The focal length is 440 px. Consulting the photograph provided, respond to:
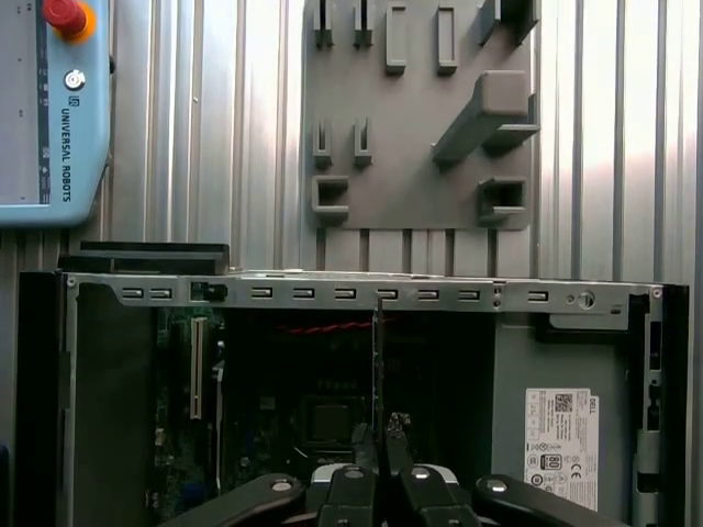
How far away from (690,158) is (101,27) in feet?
1.780

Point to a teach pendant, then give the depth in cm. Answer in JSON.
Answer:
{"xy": [49, 110], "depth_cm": 36.5}

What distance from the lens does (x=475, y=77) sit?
397 mm

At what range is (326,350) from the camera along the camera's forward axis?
385mm

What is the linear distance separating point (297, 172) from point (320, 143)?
38 millimetres

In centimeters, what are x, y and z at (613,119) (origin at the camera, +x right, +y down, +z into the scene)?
(24.7, -14.1, 40.5)

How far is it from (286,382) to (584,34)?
0.425 metres

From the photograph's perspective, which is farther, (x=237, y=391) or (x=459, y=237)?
(x=459, y=237)

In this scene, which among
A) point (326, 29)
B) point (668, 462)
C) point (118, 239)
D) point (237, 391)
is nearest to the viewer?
point (668, 462)

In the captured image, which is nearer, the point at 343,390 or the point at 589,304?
the point at 589,304

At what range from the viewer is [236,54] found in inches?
15.75

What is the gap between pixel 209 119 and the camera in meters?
0.400

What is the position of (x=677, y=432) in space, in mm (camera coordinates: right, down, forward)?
(178, 89, 234)

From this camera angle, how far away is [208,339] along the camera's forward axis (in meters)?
0.376

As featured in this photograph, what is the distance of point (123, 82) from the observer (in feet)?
1.305

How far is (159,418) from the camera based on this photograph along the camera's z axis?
15.03 inches

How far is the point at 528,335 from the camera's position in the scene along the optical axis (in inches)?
9.68

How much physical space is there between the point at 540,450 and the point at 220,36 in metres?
0.422
